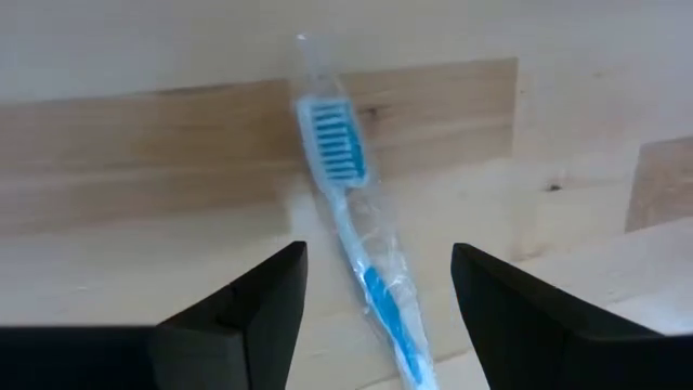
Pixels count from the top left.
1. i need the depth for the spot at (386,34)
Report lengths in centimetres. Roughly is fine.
I'd estimate 12 centimetres.
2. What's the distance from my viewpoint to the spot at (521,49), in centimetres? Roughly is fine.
Looks like 13 centimetres.
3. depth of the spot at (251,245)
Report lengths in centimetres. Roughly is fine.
About 12 centimetres from the camera.
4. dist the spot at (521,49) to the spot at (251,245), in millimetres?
~125 millimetres
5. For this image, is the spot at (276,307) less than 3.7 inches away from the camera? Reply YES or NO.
YES.
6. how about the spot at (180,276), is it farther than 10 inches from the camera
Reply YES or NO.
NO.
